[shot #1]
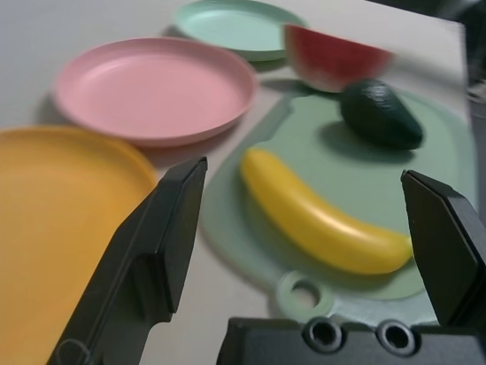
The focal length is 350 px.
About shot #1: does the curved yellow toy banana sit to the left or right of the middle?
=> right
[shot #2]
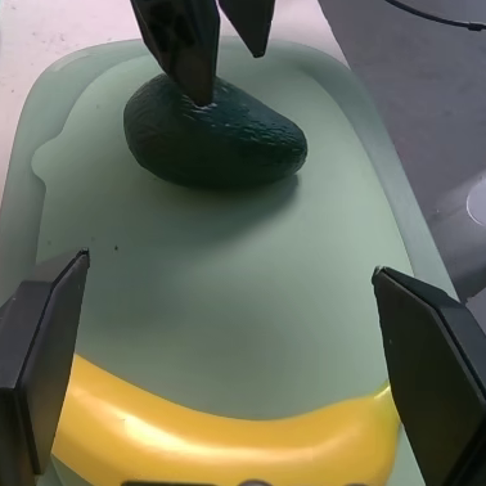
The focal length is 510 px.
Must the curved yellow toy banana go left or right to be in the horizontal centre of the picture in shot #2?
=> right
